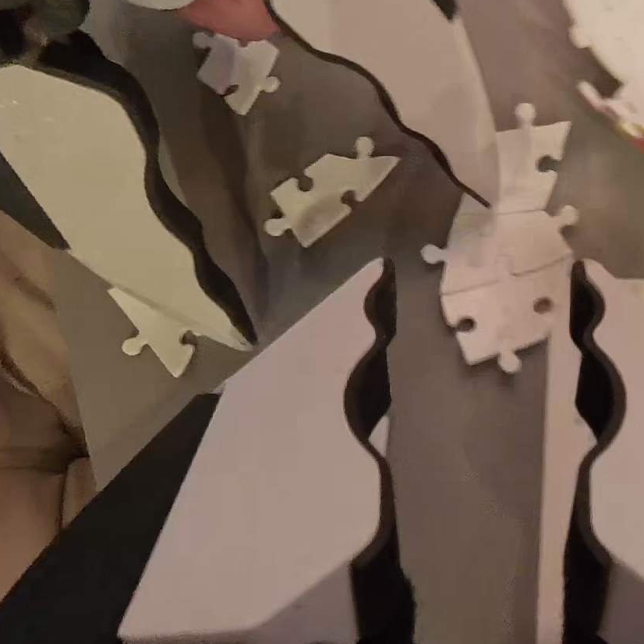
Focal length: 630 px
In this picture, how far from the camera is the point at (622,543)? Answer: around 0.06 m
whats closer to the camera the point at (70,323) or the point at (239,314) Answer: the point at (239,314)
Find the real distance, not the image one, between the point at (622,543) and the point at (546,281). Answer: around 0.12 m
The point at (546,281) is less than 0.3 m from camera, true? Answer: yes
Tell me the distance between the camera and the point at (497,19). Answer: around 0.20 m
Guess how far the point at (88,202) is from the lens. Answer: around 0.16 m
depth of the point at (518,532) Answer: around 0.17 m
